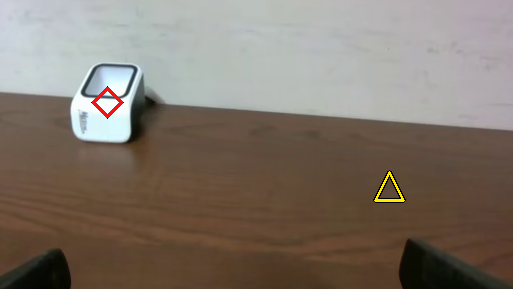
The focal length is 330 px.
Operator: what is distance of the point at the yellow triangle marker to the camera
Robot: 17.4 in.
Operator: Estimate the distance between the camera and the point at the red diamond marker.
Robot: 17.5 in.
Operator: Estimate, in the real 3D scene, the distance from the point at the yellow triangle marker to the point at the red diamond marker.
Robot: 15.6 in.
